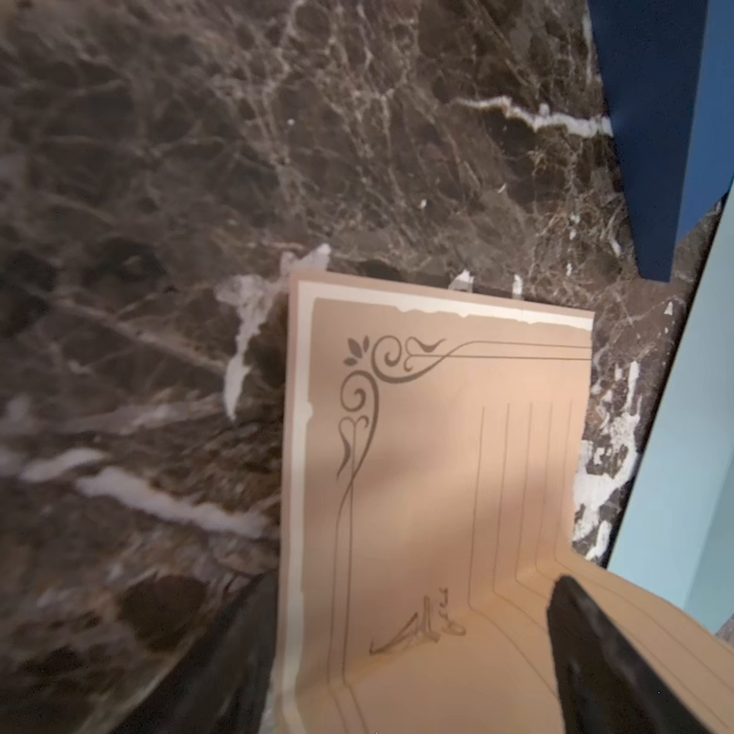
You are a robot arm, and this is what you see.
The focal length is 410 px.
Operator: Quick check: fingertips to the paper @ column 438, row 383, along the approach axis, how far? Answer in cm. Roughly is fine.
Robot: 4
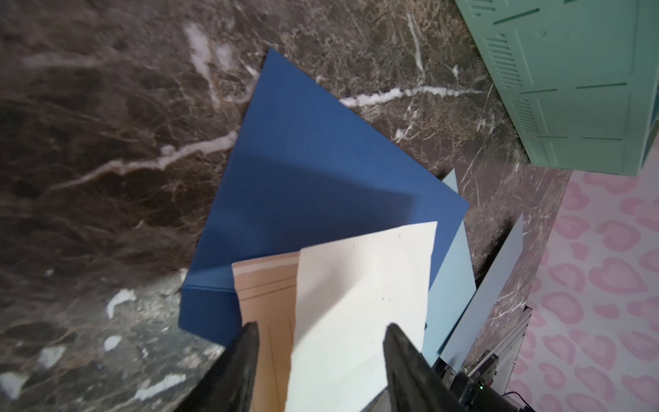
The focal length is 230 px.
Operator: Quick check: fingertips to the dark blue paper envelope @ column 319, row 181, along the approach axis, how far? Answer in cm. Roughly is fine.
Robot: 6
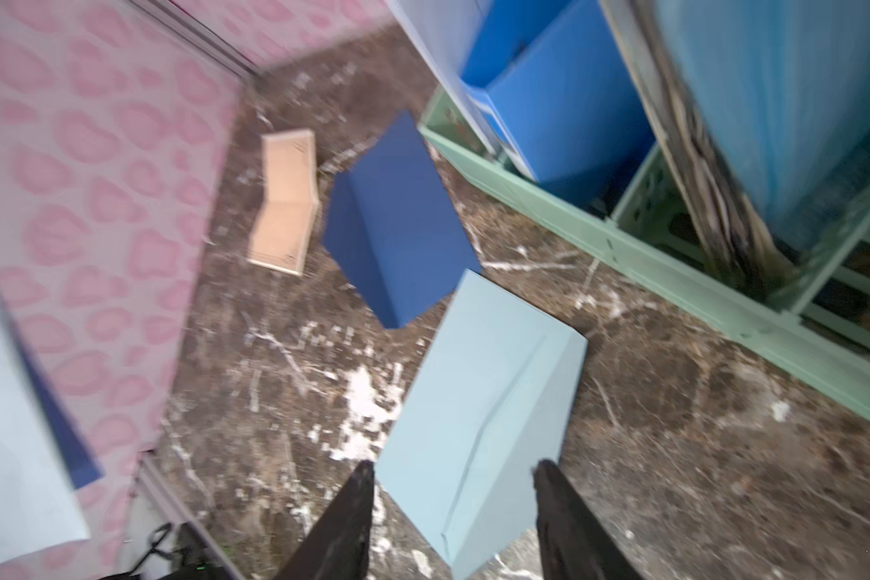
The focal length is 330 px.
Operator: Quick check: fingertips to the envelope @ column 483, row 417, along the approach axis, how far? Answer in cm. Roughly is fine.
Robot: 15
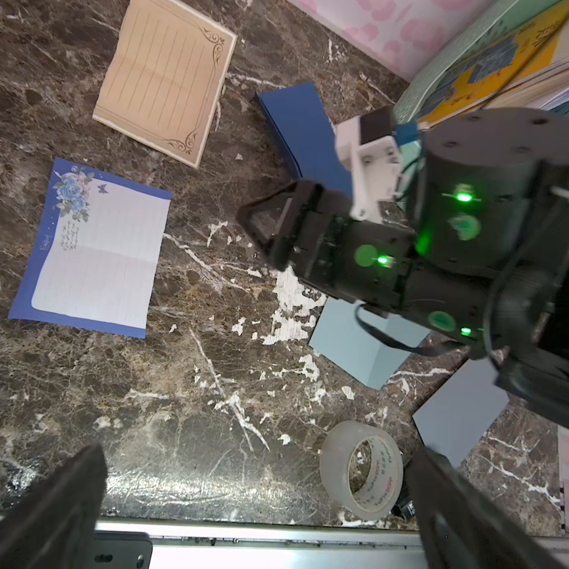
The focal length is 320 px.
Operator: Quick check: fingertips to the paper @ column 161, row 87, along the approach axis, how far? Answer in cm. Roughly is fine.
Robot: 40
